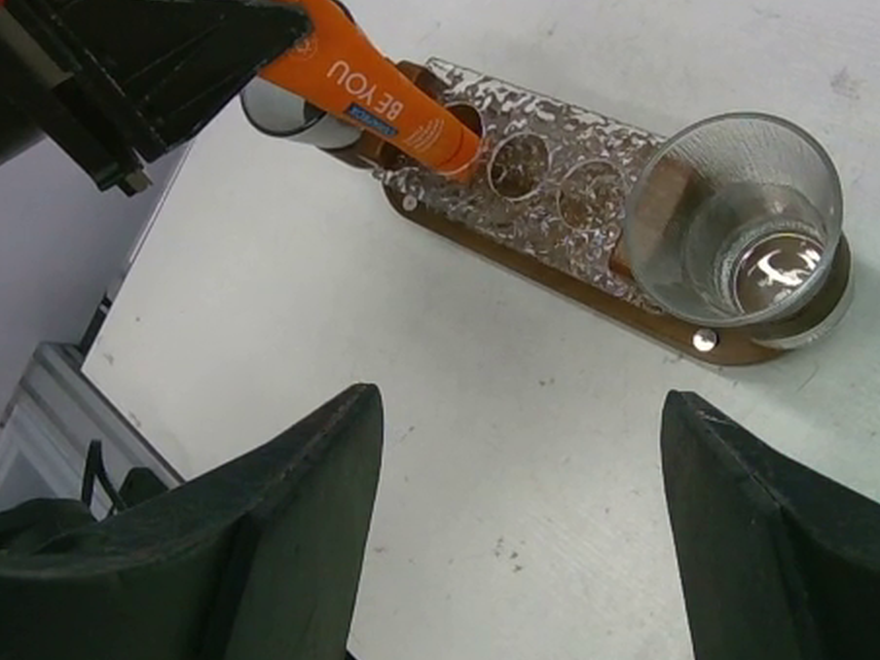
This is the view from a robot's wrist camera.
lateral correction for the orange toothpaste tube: 3.3 in left
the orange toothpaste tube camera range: 13.0 in
